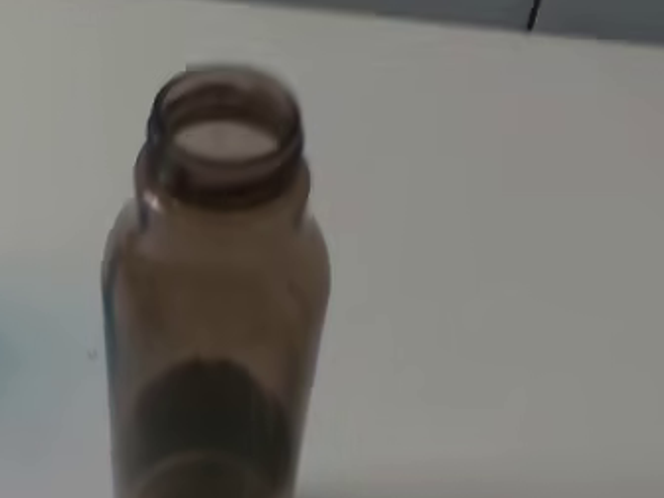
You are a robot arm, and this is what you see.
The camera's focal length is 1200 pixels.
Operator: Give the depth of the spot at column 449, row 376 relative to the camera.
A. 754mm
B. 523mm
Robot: B
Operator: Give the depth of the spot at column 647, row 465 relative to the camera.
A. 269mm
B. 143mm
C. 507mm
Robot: C
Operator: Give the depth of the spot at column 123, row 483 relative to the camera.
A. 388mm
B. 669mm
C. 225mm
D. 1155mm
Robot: A
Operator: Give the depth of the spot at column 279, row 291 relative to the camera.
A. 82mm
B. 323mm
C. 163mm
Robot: B
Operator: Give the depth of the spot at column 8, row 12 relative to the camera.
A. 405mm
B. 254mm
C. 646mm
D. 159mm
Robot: C
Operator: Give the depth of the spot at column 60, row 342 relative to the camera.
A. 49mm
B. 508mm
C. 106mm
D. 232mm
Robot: B
